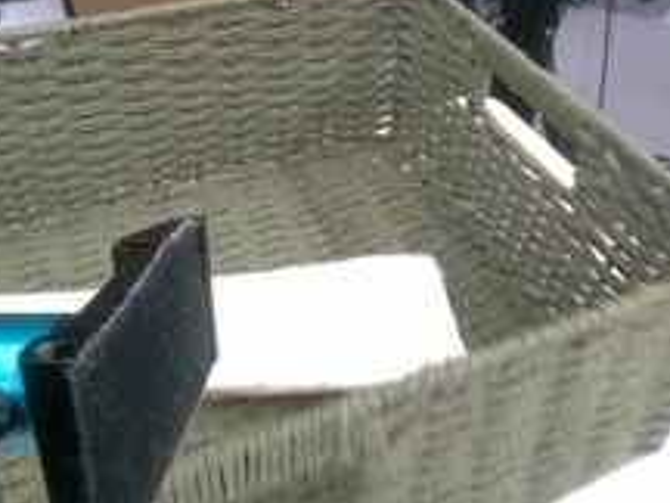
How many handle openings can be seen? One handle opening can be seen.
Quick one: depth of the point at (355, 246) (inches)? 15.1
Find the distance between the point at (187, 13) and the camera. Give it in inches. 13.8
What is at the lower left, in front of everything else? It is part of the gripper, with a dark fuzzy pad on a black and blue mount.
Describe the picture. A gripper with a dark pad is held over a green woven basket that has a folded white cloth-like item inside.
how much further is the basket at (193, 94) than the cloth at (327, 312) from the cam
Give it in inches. 2.7
